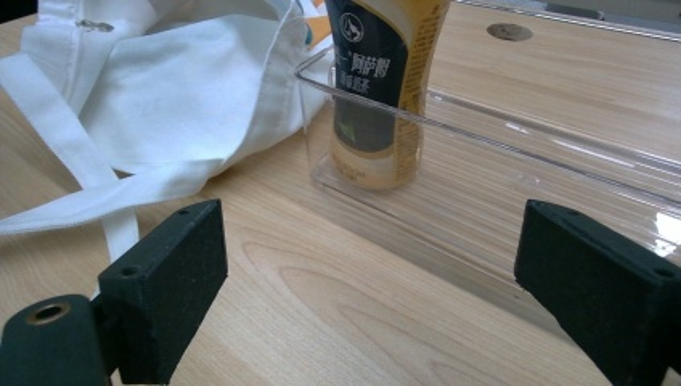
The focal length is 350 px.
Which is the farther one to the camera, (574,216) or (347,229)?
(347,229)

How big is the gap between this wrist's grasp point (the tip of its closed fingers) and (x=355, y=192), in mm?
113

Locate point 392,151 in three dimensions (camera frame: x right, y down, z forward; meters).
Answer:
(0.028, -0.021, 0.184)

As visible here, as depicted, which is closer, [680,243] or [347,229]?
[680,243]

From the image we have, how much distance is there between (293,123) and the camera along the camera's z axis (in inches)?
9.51

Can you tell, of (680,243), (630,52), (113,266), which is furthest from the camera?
(630,52)

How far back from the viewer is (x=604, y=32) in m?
0.390

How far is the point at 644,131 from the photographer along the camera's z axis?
0.268 m

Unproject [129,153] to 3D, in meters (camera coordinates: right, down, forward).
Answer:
(-0.154, -0.028, 0.253)

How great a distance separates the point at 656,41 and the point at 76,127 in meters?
0.542

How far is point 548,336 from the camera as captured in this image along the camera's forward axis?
16.3 centimetres

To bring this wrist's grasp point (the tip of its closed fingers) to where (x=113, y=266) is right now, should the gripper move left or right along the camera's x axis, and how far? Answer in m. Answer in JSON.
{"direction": "left", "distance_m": 0.051}

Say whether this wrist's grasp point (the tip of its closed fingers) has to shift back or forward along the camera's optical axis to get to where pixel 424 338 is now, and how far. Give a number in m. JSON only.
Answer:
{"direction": "forward", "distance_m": 0.051}

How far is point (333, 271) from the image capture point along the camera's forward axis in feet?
0.622

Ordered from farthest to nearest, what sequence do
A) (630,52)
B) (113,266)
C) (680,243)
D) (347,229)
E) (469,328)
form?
(630,52) > (347,229) > (469,328) > (680,243) > (113,266)

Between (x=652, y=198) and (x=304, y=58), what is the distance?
210mm

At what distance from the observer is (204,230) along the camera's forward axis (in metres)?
0.085

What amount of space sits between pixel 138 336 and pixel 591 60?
0.437m

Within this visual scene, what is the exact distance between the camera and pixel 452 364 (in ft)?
0.510

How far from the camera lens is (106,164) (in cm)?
21.7

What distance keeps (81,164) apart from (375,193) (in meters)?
0.183

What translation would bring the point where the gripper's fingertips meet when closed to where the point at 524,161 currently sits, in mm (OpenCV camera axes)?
(64, -19, 25)

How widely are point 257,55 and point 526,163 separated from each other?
232 millimetres

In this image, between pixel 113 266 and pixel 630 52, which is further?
pixel 630 52

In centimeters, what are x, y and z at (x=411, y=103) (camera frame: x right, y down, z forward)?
(3.9, -4.8, 19.0)

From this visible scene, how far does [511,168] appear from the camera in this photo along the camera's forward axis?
0.472 feet

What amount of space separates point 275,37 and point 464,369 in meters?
0.207
